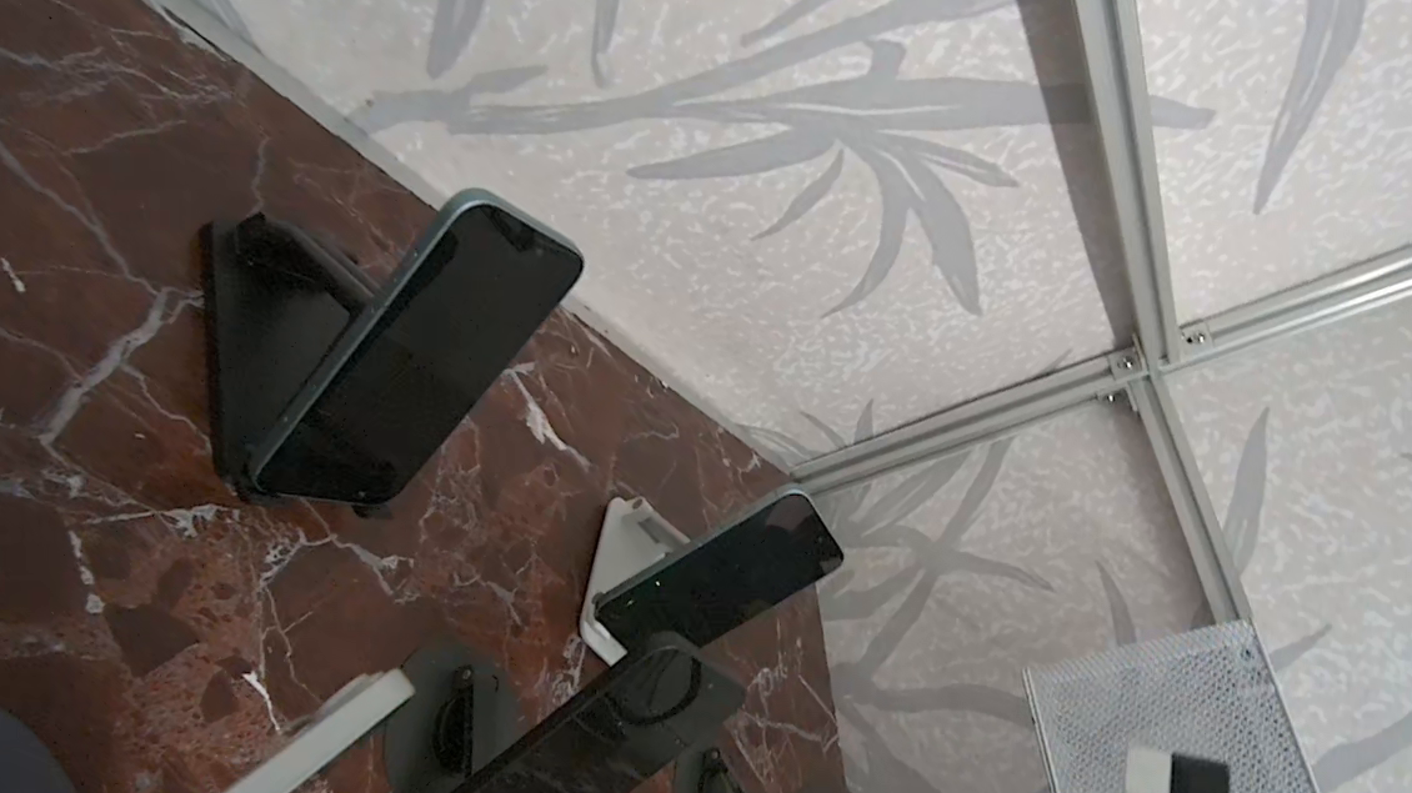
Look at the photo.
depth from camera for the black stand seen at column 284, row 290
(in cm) about 38.8 centimetres
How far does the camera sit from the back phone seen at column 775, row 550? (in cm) about 50.3 centimetres
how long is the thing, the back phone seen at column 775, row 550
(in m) about 0.144 metres
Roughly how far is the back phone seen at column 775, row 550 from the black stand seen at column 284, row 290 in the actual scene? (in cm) about 28.8 centimetres
